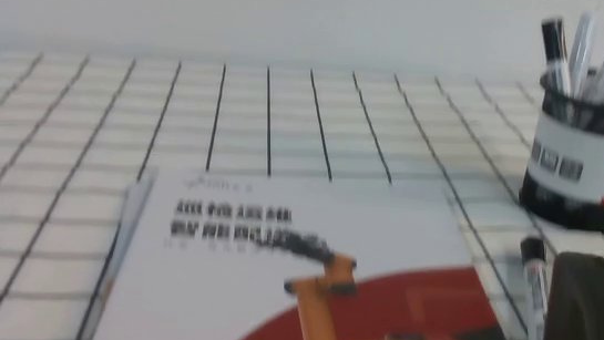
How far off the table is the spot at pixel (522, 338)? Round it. 0 cm
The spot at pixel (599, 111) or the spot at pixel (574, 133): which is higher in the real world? the spot at pixel (599, 111)
